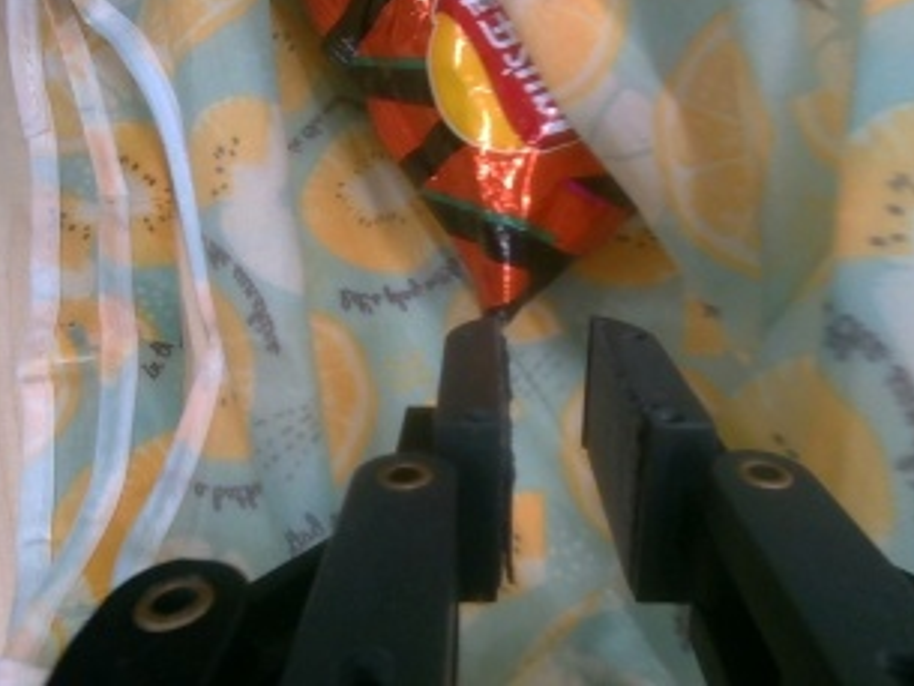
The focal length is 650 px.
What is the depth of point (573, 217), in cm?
13.9
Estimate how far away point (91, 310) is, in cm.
16.5
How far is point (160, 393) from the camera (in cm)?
15.8
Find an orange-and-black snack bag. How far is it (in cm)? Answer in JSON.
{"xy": [522, 196], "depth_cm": 13.5}
